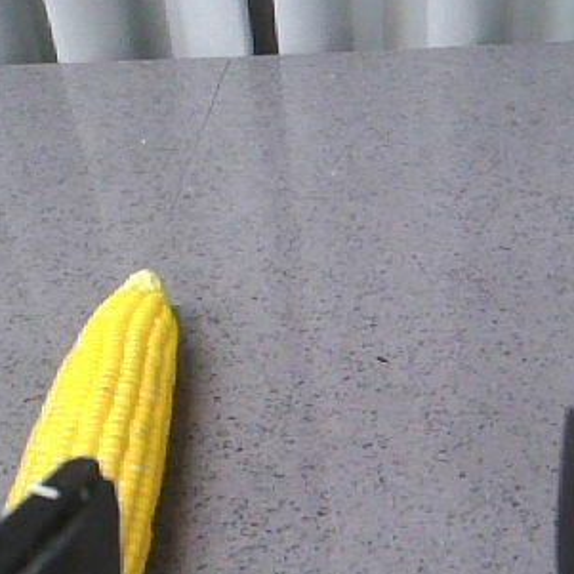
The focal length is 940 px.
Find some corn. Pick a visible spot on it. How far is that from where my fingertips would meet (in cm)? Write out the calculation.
Where the fingertips would meet: at (350, 518), depth: about 11.7 cm
Corn: at (105, 410), depth: about 33.5 cm
Ahead = object depth - fingertip depth = 33.5 - 11.7 = 21.8 cm
Right of the fingertips: about -8.2 cm
Down from the fingertips: about 2.2 cm
Distance = sqrt(ahead^2 + right^2 + down^2) = sqrt(21.8^2 + (-8.2)^2 + 2.2^2) = 23.4 cm
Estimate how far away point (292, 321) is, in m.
0.45
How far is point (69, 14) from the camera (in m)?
0.72
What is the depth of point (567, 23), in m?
0.70
